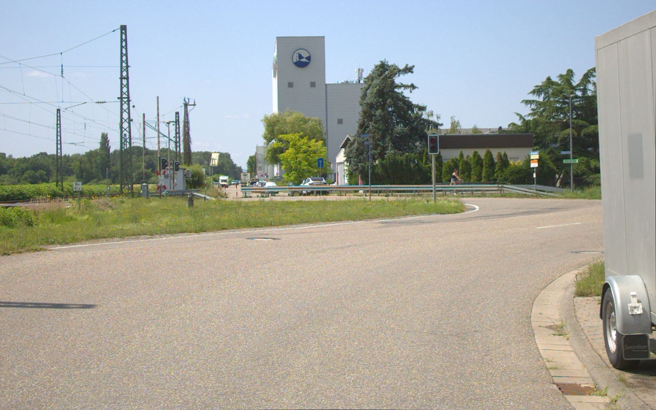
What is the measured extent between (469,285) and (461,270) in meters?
2.38

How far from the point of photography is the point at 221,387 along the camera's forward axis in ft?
27.3

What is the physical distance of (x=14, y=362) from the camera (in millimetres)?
9310

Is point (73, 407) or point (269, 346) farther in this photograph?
point (269, 346)

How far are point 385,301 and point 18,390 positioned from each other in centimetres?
611

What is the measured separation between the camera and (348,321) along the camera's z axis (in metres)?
11.8

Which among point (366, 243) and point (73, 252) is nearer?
point (73, 252)

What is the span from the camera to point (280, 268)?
1789cm

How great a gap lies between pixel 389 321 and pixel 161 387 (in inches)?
155

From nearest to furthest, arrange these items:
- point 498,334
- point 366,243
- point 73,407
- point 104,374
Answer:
point 73,407 < point 104,374 < point 498,334 < point 366,243

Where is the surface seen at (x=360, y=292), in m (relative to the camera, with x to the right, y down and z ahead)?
(0.43, 1.13, 14.41)

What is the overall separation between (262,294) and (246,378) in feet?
18.1

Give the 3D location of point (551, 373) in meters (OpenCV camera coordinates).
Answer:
(1.74, 1.33, 9.04)

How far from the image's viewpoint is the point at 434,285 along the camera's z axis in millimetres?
15526

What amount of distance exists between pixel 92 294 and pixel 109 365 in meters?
4.94

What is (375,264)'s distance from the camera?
18536 millimetres

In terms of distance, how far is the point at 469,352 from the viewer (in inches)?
396

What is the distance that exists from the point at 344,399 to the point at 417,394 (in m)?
0.62

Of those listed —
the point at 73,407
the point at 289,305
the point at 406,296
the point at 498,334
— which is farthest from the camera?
the point at 406,296

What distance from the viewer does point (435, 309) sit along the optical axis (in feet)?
42.2

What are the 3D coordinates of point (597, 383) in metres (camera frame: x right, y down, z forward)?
(2.02, 1.35, 8.71)

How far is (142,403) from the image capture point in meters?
7.73
